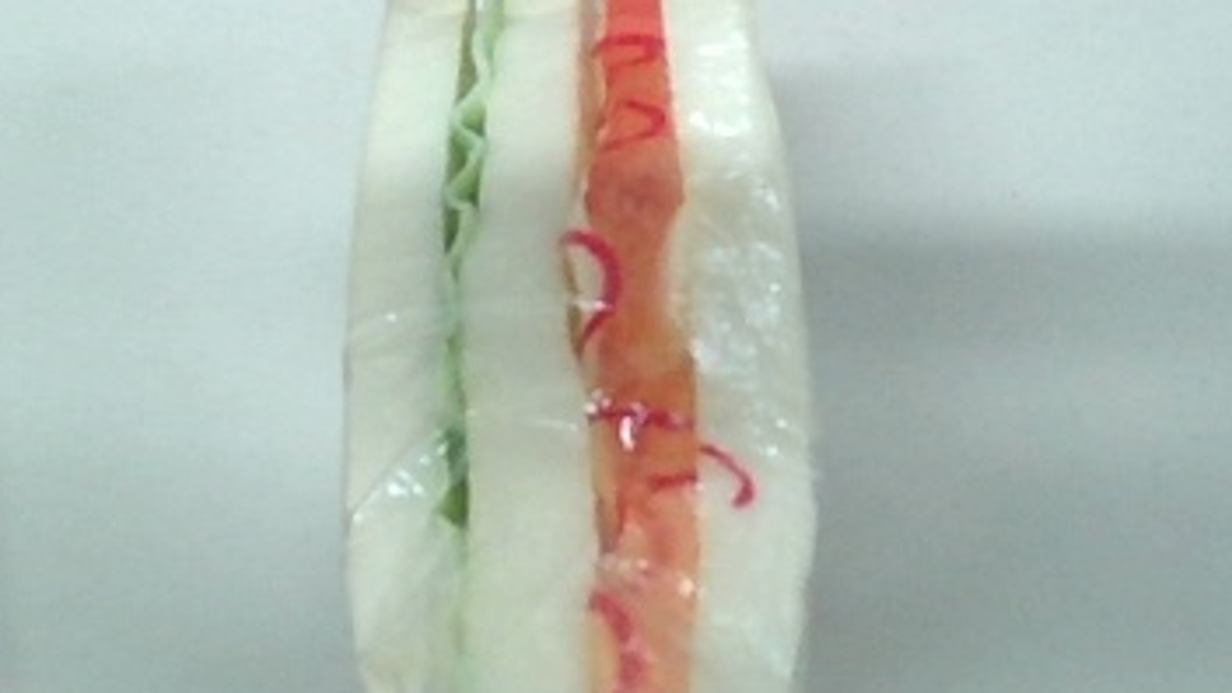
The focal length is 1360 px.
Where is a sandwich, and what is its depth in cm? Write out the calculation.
Location: (579, 477)
Opposite edges: (348, 514), (813, 496)
Span in pixels = √((813 - 348)² + (514 - 496)²) = 465 px
Physical span ≈ 4.4 cm
Depth = focal length · physical span / span in pixels = 1360 · 4.4 / 465 = 12.9 cm
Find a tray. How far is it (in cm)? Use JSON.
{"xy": [1132, 229], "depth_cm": 33.3}
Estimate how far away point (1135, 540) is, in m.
0.35
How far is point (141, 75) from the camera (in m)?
0.31
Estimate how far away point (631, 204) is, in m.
0.14
